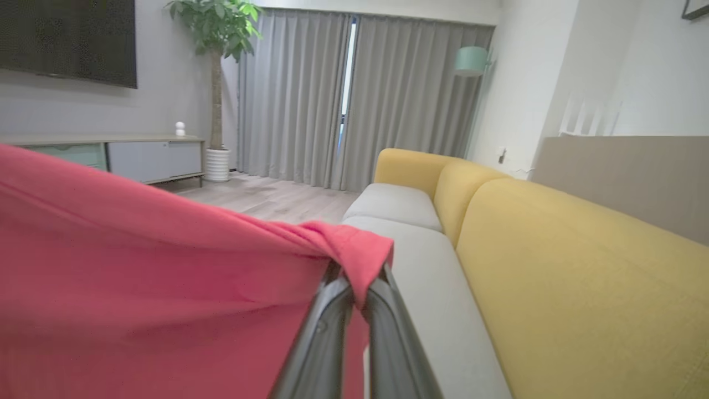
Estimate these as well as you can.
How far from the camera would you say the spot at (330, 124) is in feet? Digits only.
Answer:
11.1
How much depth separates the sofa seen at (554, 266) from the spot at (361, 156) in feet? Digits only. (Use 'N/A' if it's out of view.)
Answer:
9.5
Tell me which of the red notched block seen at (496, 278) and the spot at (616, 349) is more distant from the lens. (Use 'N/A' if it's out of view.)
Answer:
N/A
